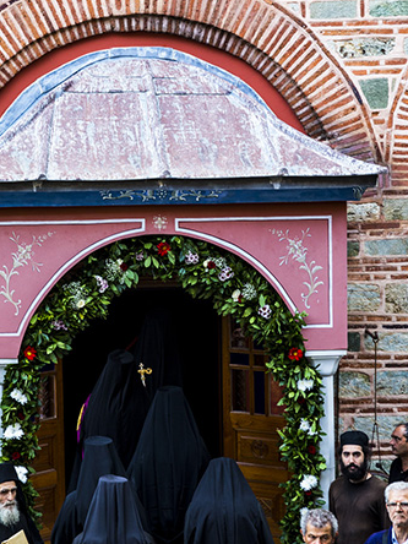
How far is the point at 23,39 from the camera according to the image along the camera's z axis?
9132 mm

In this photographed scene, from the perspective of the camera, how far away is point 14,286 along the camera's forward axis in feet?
26.8

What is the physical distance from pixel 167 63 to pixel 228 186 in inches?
64.6

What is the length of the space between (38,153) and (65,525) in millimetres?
2834

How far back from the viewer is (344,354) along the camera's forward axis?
8646 mm

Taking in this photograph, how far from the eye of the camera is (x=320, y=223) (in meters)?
8.49

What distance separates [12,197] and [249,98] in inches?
91.6

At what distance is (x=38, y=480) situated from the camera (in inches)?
391

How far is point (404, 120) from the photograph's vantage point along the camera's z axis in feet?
31.1

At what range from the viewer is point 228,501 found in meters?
7.00

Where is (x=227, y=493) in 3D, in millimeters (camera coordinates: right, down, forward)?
(155, 1467, 7049)

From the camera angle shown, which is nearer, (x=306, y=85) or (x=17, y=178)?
(x=17, y=178)

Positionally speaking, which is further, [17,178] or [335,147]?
[335,147]

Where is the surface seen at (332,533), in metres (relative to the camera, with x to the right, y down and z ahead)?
(0.76, 1.54, 6.28)

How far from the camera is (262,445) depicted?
33.7 ft

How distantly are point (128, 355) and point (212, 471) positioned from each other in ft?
7.98

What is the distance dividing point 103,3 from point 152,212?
211cm

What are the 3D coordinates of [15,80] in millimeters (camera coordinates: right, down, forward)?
(-1640, -1666, 9250)

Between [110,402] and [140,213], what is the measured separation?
1.86m

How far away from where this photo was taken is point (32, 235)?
817cm
